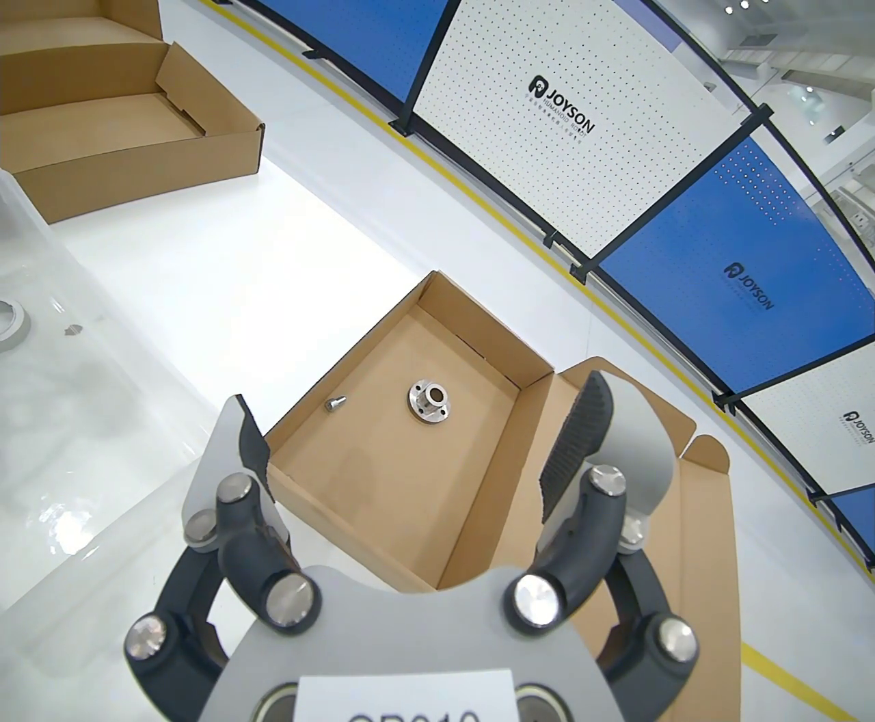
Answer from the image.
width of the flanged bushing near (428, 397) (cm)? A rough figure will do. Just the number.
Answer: 5
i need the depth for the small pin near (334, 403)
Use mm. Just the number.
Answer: 335
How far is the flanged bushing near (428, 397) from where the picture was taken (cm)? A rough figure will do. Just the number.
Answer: 37
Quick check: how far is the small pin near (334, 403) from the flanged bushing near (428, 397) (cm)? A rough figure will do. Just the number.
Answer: 10
